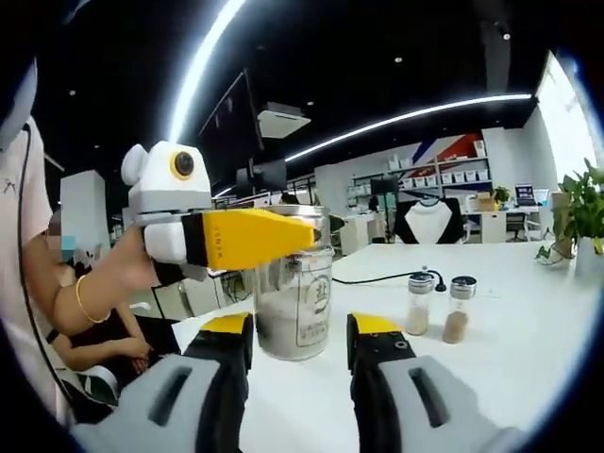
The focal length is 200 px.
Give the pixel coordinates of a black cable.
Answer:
(377, 278)

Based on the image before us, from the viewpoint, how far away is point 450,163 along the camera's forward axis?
3.61 meters

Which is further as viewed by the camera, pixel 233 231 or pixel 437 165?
pixel 437 165

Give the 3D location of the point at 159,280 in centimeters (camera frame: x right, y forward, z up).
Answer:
(-12.9, 14.6, -5.1)

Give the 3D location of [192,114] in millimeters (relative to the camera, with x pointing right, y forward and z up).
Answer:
(-1737, 2530, 1810)

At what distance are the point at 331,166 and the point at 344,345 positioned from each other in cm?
602.1

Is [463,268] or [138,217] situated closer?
[138,217]

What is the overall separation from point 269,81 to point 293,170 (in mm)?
3762

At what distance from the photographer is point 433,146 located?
4.00 meters

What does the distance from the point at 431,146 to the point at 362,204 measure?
103.56 inches

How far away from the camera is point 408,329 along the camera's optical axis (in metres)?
0.33

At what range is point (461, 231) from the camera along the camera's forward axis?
0.87 m

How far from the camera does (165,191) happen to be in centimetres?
12.8

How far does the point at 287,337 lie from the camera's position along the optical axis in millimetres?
96

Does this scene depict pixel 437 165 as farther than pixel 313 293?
Yes

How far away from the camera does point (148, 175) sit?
0.380ft

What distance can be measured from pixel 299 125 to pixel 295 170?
2.80 meters

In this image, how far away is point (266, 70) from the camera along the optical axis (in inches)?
77.54
